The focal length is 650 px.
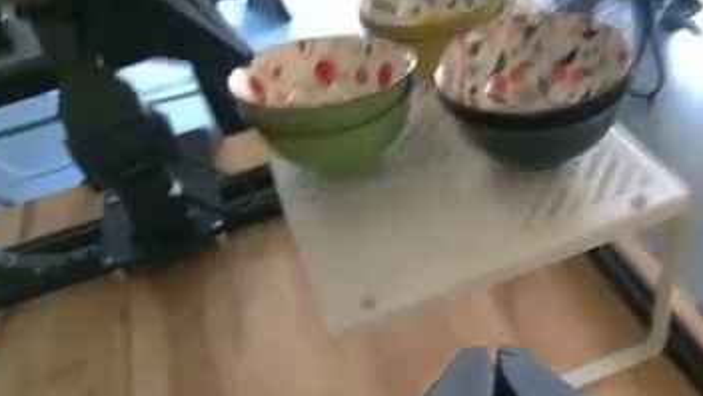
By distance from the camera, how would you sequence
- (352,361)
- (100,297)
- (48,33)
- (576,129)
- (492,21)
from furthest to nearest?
(100,297) → (48,33) → (352,361) → (492,21) → (576,129)

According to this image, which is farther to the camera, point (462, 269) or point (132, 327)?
point (132, 327)

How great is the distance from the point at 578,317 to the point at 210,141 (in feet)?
1.65

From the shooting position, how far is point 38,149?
2.74 m

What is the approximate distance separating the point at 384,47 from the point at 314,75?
0.06 metres

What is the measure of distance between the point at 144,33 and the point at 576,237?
25.3 centimetres

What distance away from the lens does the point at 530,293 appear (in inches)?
21.05

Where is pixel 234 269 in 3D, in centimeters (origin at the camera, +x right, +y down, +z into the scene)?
(-11.2, 7.0, 64.9)

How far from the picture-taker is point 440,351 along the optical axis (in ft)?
1.68

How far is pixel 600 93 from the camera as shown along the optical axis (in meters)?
0.34

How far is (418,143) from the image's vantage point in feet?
1.54

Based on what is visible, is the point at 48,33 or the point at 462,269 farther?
the point at 48,33

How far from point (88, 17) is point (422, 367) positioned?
32.8 cm

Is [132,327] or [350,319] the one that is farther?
[132,327]

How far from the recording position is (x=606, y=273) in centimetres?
52.5

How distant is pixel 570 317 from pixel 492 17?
0.24 meters

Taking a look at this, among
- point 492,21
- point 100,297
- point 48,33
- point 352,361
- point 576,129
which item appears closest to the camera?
point 576,129

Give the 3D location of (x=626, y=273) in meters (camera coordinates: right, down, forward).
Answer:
(0.225, 0.061, 0.504)

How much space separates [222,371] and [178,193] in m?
0.20

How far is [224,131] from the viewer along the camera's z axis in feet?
2.79

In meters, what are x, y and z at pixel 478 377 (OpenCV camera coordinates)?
(0.018, 0.025, 0.087)

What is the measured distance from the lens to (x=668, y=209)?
0.36m

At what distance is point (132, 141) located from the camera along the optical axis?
608 mm
